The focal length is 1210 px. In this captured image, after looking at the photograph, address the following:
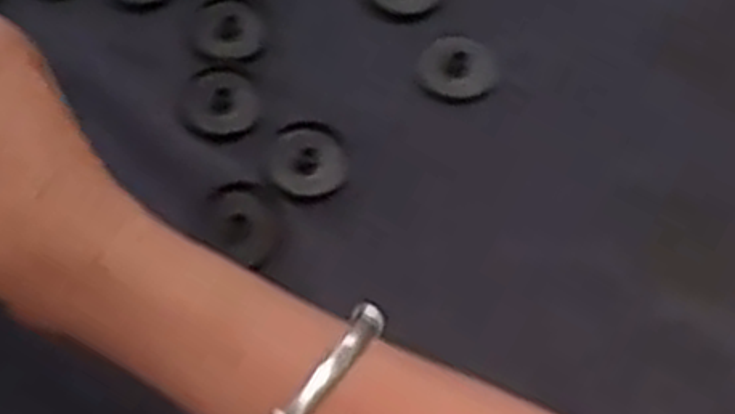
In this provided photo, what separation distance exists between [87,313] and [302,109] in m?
0.17

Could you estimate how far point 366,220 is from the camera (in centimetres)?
44.2

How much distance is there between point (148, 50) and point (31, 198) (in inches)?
6.99

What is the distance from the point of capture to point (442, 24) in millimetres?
501

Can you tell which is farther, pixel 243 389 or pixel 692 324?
pixel 692 324

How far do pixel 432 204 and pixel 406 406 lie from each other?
149 mm

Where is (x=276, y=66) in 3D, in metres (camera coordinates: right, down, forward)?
(-0.036, -0.057, 0.483)

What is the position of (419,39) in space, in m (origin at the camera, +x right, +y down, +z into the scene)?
(0.021, -0.069, 0.496)

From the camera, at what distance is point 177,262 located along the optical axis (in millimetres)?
336

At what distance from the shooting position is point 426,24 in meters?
0.50

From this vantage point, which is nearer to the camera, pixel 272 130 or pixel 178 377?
pixel 178 377

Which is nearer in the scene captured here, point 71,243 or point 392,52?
point 71,243

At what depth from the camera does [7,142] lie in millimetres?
322

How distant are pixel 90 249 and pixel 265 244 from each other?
116 mm

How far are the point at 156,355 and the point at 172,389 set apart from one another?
1.2 centimetres

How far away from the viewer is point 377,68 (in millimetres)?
486

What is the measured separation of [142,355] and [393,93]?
182 mm

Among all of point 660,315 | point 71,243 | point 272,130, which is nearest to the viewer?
point 71,243

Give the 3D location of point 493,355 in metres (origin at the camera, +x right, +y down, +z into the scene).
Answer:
(0.042, 0.049, 0.407)

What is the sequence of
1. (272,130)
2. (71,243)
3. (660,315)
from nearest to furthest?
1. (71,243)
2. (660,315)
3. (272,130)

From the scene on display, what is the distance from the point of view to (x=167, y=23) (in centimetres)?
49.5

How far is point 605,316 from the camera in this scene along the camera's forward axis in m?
0.42

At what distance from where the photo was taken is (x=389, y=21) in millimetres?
501
